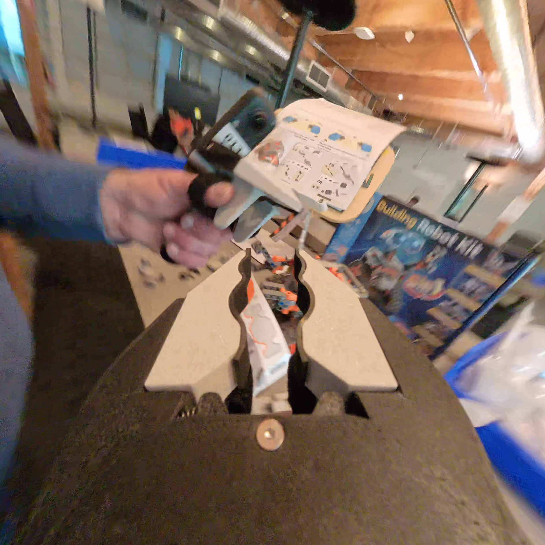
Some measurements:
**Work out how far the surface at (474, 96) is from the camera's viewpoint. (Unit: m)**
The camera is 4.222 m from the surface at (474, 96).

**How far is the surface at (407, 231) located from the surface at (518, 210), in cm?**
Around 643.0 cm.

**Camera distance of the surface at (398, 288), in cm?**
It's 45.2 cm away.

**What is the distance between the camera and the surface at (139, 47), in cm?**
Close to 434.3 cm.

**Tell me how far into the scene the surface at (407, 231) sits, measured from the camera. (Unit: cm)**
The depth is 44.6 cm.

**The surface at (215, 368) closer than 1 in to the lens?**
no

